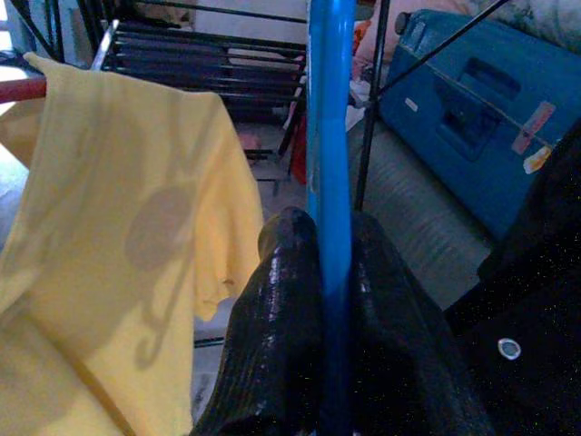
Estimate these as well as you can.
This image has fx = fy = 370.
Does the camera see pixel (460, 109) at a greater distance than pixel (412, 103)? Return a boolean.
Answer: false
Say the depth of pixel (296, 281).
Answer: 6.4cm
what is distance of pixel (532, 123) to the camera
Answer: 56.0cm
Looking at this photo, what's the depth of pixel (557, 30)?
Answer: 64.4cm
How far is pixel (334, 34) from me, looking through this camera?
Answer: 7.1cm
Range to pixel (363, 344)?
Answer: 5.8cm
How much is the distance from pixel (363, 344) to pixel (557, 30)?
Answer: 81.9cm
